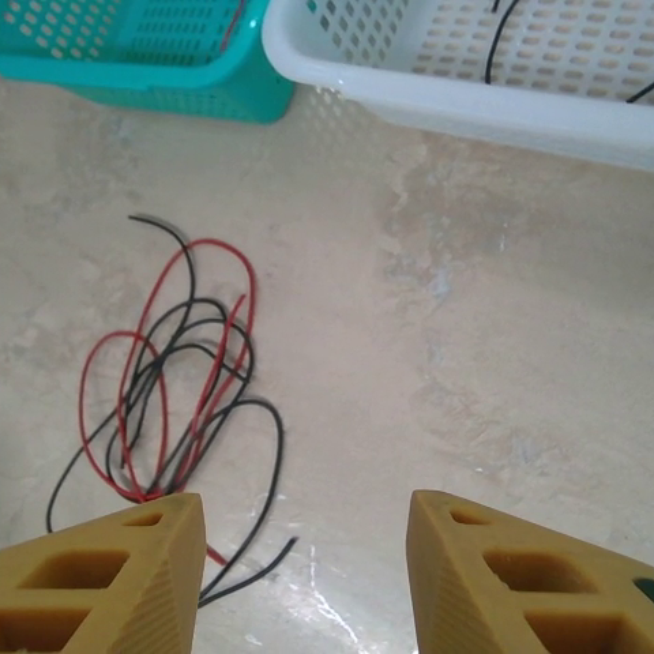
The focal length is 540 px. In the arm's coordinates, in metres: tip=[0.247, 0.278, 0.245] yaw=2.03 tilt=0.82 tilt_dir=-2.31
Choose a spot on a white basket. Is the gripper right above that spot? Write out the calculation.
White basket: at (408, 57)
Spot straight below the gripper: (460, 489)
Gap right in the image ≈ -0.011 m
Gap up in the image ≈ 0.279 m
Image right, in the arm's axes = (cos(yaw), sin(yaw)) = (cos(2.03), sin(2.03)) = (-0.443, 0.896)
Image up, in the arm's axes = (-sin(yaw), cos(yaw)) = (-0.896, -0.443)
Move = gap right × image right + gap up × image up = -0.011 × (-0.443, 0.896) + 0.279 × (-0.896, -0.443) = (-0.245, -0.133) m
New position = tip + move = (0.247, 0.278) + (-0.245, -0.133) = (0.002, 0.145) m
Length of the move = √((-0.245)² + (-0.133)²) = 0.279 m
Lined up (within 0.02 m)? 0.279 ≥ 0.02, so no
